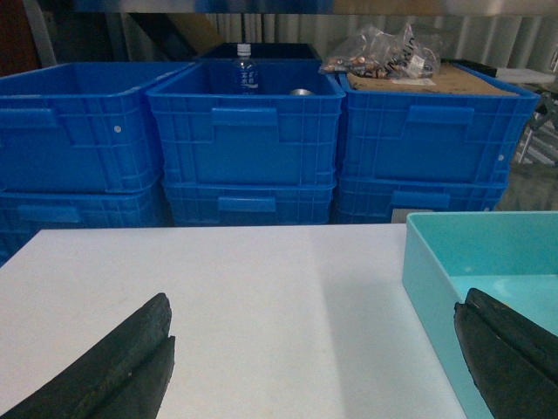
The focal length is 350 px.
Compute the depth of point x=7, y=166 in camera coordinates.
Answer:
56.8 cm.
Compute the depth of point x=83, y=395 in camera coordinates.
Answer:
6.4 cm.
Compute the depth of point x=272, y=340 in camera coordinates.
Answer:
39.0 cm.
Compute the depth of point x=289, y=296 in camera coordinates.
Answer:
45.1 cm.
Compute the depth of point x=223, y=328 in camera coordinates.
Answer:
40.5 cm.
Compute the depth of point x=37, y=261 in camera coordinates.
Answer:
51.1 cm.
